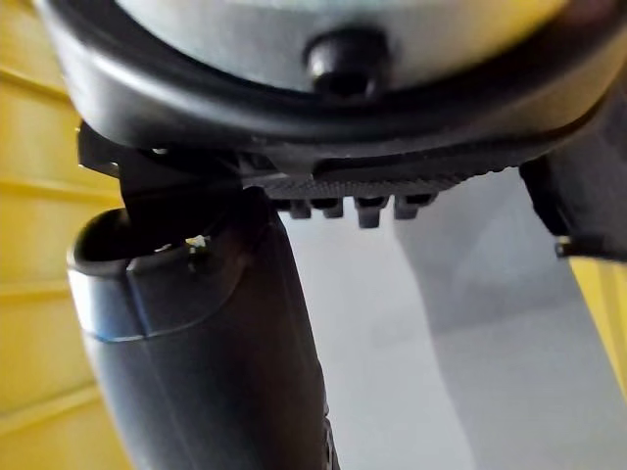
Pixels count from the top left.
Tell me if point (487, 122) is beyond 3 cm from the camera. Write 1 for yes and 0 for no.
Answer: 1
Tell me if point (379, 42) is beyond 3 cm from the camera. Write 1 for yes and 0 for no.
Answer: 1
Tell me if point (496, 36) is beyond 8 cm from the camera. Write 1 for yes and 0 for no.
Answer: 0
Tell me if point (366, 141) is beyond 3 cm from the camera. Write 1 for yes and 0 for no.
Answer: 1
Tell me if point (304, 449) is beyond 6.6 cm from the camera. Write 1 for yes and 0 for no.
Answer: 1
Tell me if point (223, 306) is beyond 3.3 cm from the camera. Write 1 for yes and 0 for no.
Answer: 1
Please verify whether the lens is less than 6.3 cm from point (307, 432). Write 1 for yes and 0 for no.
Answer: 0
